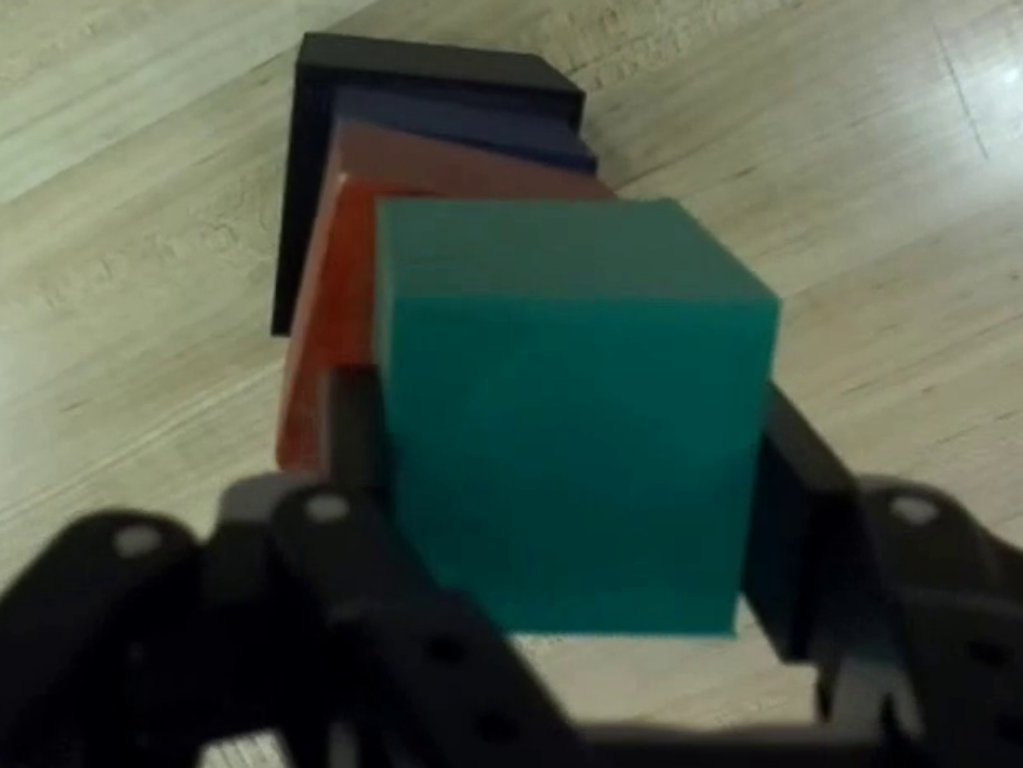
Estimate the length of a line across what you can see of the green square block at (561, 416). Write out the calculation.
Actual span ~ 4.4 cm
Edges: (388, 415), (761, 419)
Span in the image = sqrt((761 - 388)**2 + (419 - 415)**2) = 373 px
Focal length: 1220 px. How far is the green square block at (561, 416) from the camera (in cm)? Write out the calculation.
Depth = focal length * actual span / span in the image = 1220 * 4.4 / 373 = 14.4 cm
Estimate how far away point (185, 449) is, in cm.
37.8
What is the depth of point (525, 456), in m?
0.145
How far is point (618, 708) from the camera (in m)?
0.402
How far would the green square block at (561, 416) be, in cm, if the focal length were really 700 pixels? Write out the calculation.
Depth = focal length * actual span / span in the image = 700 * 4.4 / 373 = 8.3 cm
